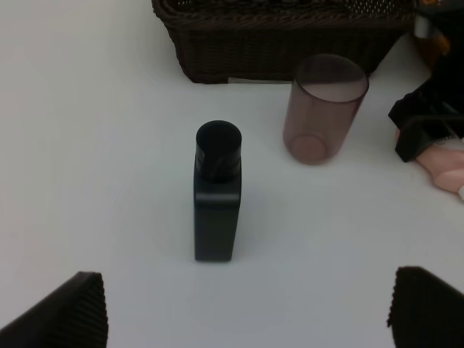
Query: If I wanted my jaws lined up with the dark pump bottle, how far would I slide sideways, in inches?
Result: 0.5 to the left
Query: Sideways adjustment for the mauve cup, in inches?
Result: 3.5 to the right
Query: Does pointing the jaws straight at the dark brown basket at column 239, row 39 require an upward or a downward shift in the gripper camera image?
Result: up
